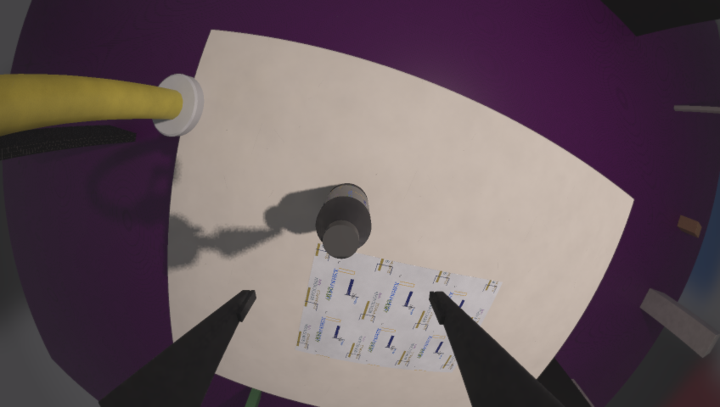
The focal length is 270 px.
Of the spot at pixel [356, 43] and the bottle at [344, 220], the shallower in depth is the bottle at [344, 220].
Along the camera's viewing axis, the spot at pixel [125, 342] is one hundred fifty-six centimetres out.
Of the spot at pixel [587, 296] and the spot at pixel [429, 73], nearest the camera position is the spot at pixel [587, 296].
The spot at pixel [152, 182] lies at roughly one hundred twenty-three centimetres from the camera.
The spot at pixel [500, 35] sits one hundred seven centimetres from the camera.
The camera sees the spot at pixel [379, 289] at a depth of thirty-eight centimetres.
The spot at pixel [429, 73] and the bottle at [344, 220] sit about one hundred fourteen centimetres from each other.
